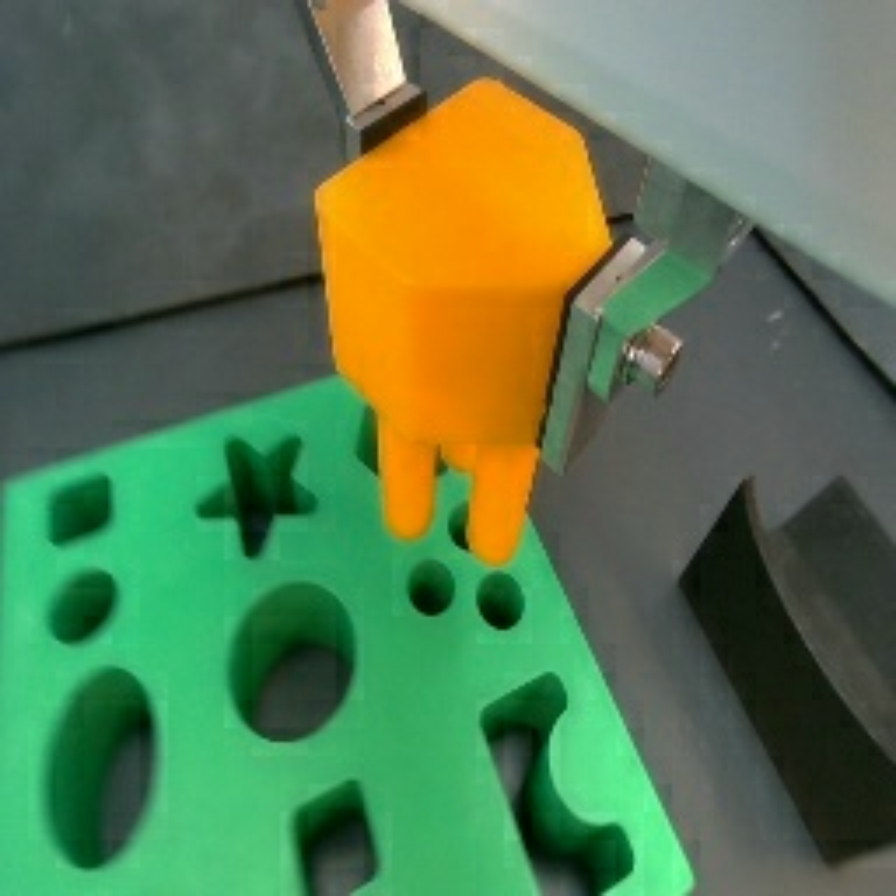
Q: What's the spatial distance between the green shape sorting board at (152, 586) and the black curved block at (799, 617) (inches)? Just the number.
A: 11.4
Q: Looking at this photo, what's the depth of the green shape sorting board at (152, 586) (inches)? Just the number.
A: 9.3
